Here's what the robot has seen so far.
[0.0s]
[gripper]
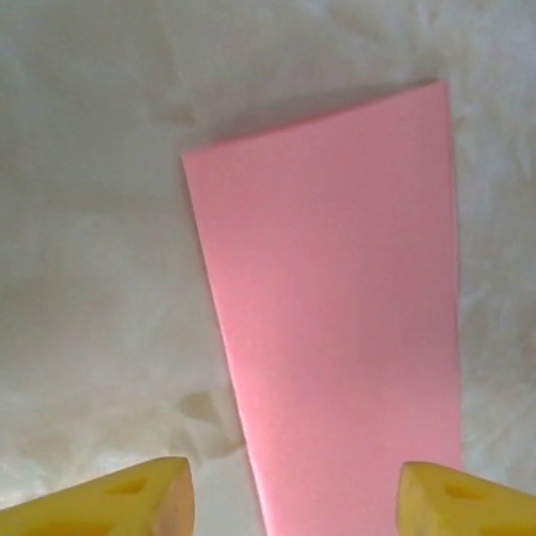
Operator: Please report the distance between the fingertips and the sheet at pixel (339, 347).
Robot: 3.2 in
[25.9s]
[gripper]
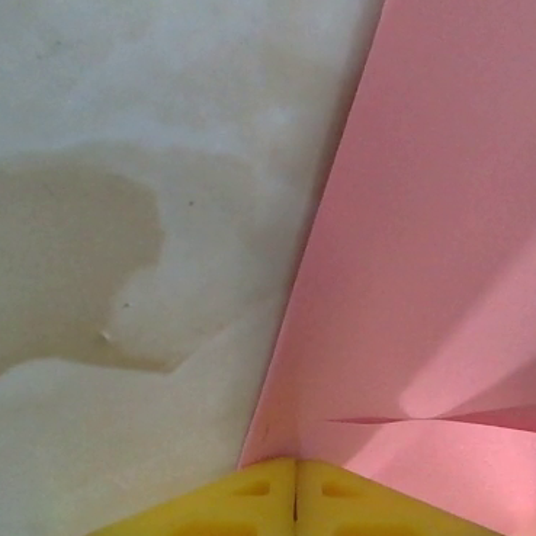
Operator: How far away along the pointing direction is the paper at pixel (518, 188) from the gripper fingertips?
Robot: 1.1 in
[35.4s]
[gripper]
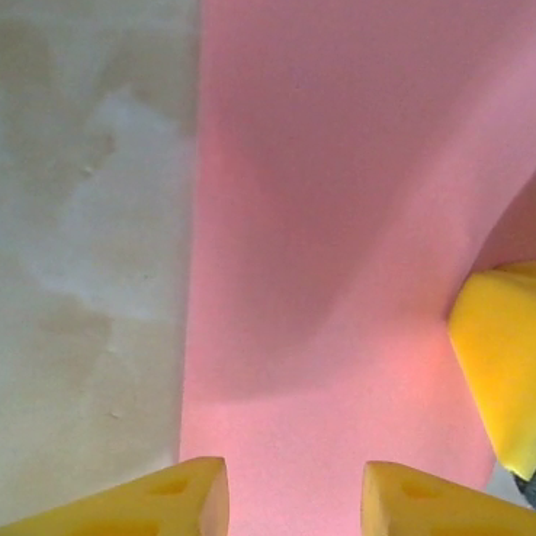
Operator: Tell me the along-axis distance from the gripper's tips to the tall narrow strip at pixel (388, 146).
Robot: 1.2 in
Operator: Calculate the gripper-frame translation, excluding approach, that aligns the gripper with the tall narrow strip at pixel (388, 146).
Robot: 0.6 in to the right, then 1.9 in up
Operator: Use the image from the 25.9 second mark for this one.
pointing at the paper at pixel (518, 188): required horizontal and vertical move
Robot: 1.5 in to the right, then 1.7 in up
